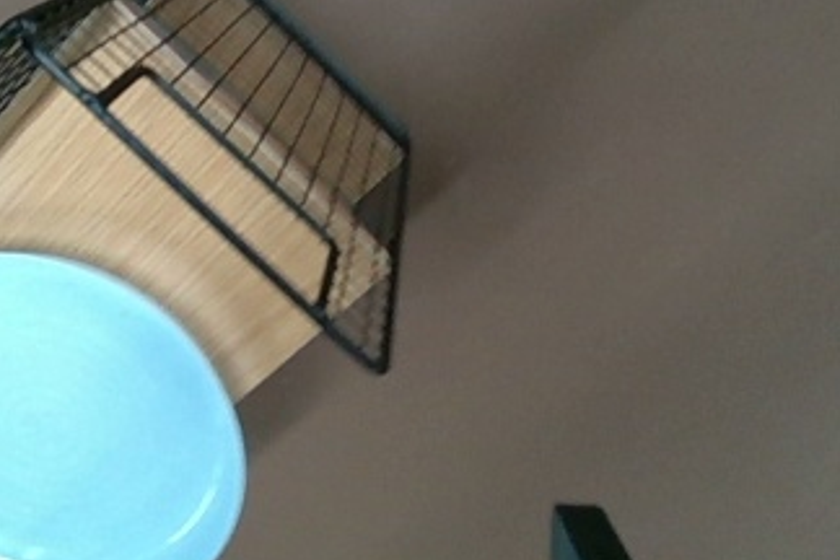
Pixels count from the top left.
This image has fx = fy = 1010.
So how far away from us is the plate near (19, 382) in this picture (mm)?
432
Should the TCP slide left or right to align with the plate near (19, 382)?
left
